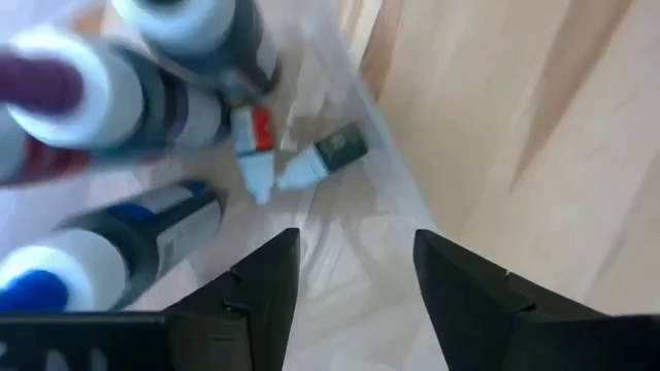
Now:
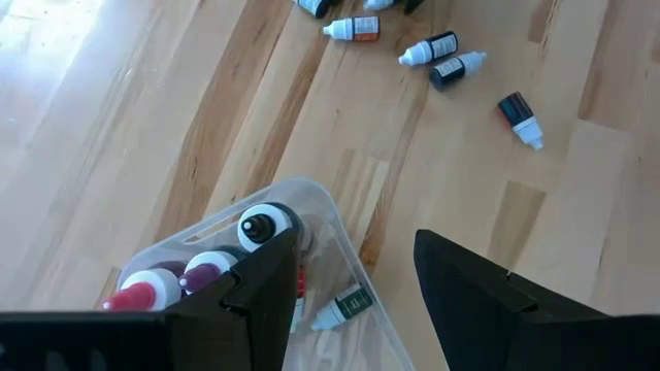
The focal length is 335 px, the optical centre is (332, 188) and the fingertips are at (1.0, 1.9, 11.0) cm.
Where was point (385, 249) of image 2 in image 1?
[392, 78]
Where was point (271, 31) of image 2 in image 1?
out of view
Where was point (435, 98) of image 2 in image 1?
out of view
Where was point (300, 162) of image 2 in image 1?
out of view
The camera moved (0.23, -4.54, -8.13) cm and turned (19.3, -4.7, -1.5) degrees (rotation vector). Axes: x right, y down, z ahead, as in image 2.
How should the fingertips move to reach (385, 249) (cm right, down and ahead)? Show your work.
In image 1: (392, 78)
Lens distortion: small
Without the rotation = (392, 78) rotated by (-19.3, 4.7, 1.5) degrees = (419, 196)
Disparity in y = 196 - 249 = -53 px
Pixels from centre = 196 - 188 = 8 px
Depth = (focal length × move down - pixels from centre × move ahead) / disparity = (335 × (-4.54) - 8 × (-8.13)) / (-53) = (-1520.9 - (-65.04)) / (-53) = -1455.86 / (-53) = 27.5 cm
Right of the camera = (x - centre x) × depth / focal length = (385 - 332) × 27.5 / 335 = 4.4 cm
Down from the camera = (y - centre y) × depth / focal length = (249 - 188) × 27.5 / 335 = 5.0 cm
Offset = (right, down, depth) - fingertips = (4.4, 5.0, 27.5) - (1.0, 1.9, 11.0) = (3.4, 3.1, 16.5) cm
Between the fingers? no
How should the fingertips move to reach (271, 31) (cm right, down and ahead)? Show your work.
In image 1: out of view, so can't triangulate
Estimated depth ≈ 30.5 cm
Right of the camera = (x - centre x) × depth / focal length = (271 - 332) × 30.5 / 335 = -5.6 cm
Down from the camera = (y - centre y) × depth / focal length = (31 - 188) × 30.5 / 335 = -14.3 cm
Offset = (right, down, depth) - fingertips = (-5.6, -14.3, 30.5) - (1.0, 1.9, 11.0) = (-6.6, -16.2, 19.5) cm
Between the fingers? no
